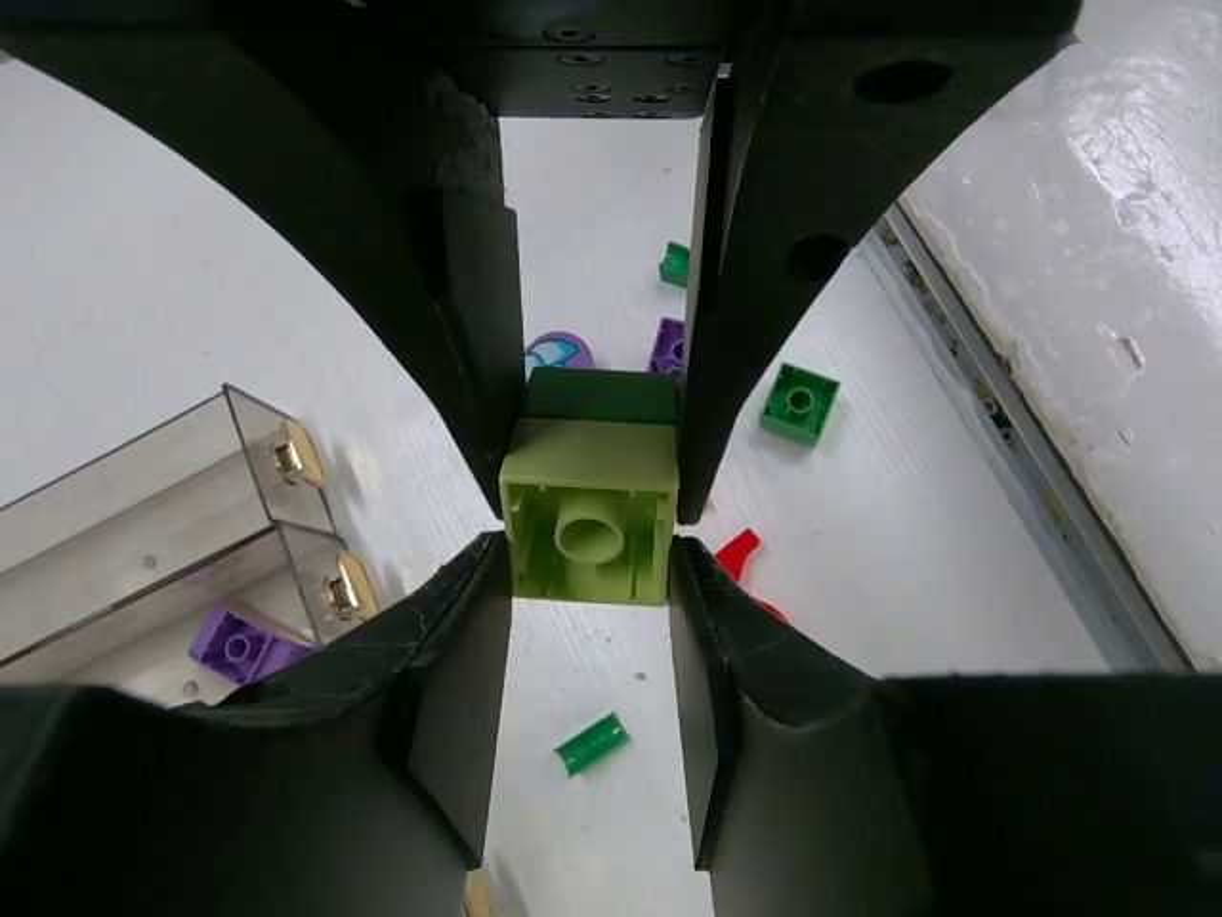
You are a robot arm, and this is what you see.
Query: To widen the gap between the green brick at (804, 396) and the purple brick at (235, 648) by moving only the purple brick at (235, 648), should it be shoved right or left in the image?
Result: left
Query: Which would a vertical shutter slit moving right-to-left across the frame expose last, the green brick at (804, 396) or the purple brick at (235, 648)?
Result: the purple brick
